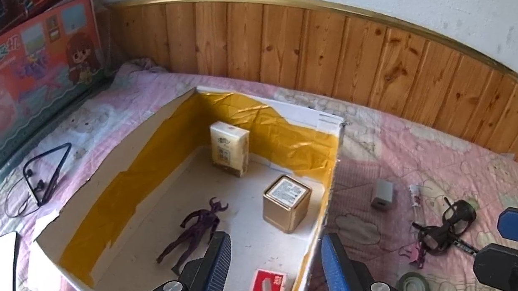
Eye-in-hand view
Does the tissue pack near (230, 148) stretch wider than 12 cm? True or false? false
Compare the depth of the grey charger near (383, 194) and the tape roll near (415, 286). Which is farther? It's the grey charger.
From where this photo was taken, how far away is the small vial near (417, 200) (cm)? 37 cm from the camera.
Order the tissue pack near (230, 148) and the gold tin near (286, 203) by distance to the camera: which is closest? The gold tin, by the look of it.
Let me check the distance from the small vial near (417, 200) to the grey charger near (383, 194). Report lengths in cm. About 7 cm.
